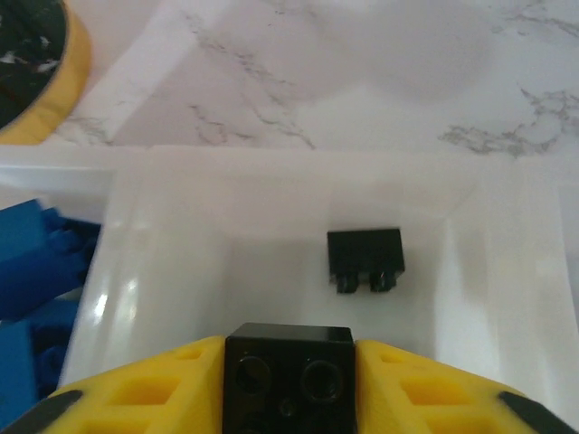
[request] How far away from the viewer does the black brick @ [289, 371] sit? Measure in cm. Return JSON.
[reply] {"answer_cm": 8.4}
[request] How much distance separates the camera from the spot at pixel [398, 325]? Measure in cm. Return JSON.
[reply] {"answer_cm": 17.0}
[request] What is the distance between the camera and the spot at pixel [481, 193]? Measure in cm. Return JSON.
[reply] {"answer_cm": 10.9}
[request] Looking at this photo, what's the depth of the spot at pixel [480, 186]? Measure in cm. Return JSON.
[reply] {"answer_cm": 11.0}
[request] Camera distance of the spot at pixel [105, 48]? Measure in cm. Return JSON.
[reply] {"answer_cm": 25.2}
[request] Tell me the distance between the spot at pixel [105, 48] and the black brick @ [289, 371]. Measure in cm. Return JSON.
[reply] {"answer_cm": 26.5}
